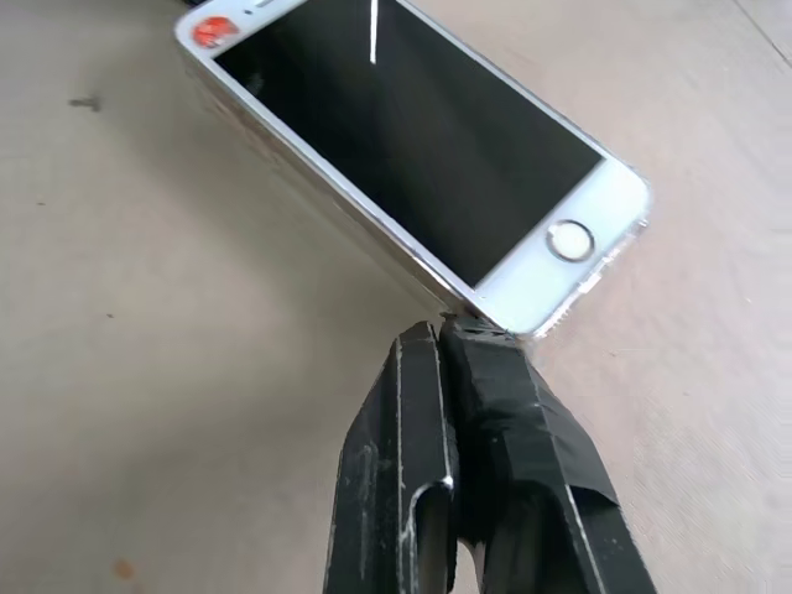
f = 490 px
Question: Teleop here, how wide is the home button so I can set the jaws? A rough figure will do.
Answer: 10 millimetres.

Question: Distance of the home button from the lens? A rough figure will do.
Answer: 105 millimetres.

